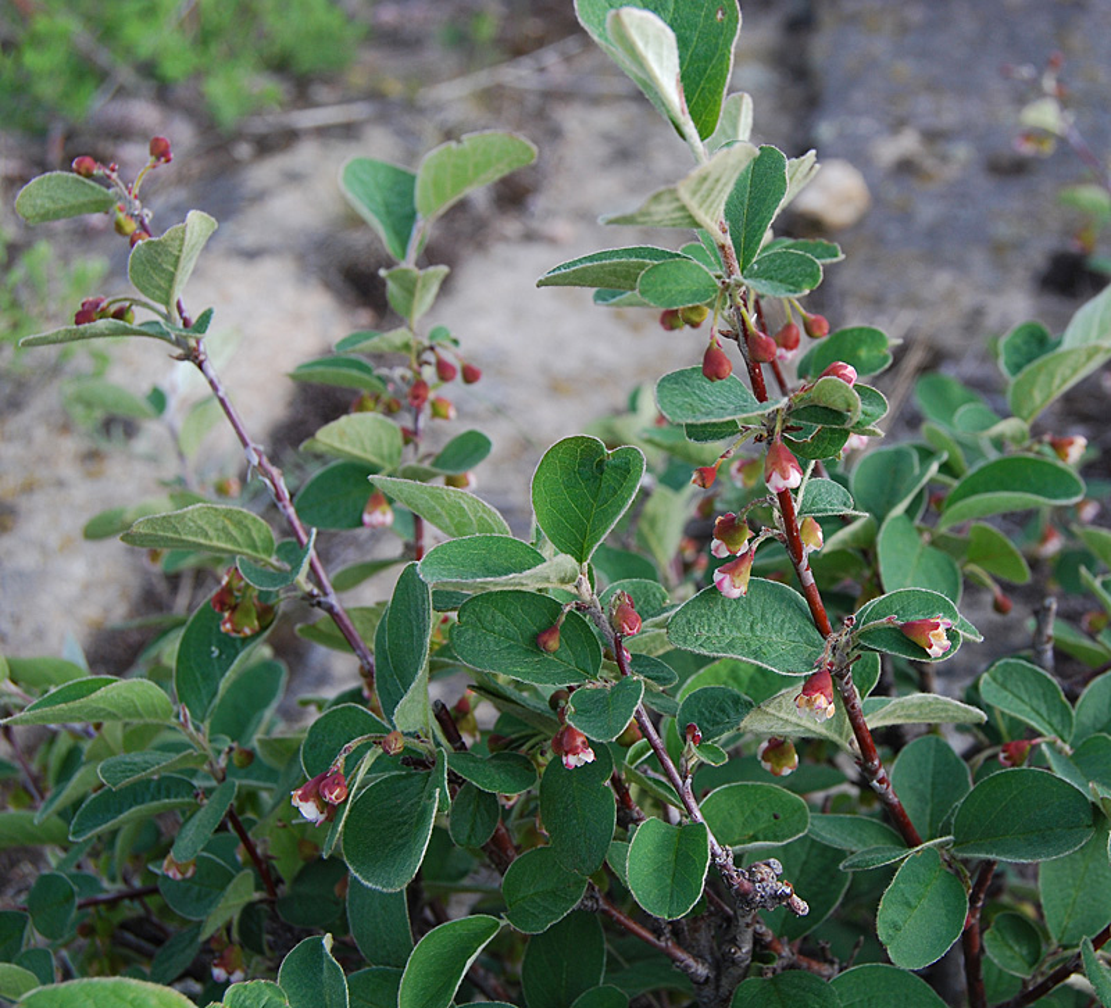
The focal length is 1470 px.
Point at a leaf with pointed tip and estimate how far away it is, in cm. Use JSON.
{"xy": [467, 168], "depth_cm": 33.8}
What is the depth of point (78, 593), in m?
0.60
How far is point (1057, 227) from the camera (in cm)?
71.1
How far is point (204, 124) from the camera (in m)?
0.87
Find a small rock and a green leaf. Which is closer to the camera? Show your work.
Small rock: pixel (835, 196), depth ≈ 74.3 cm
Green leaf: pixel (750, 628), depth ≈ 27.6 cm
Comparison: 27.6 < 74.3
Closer to the camera: green leaf
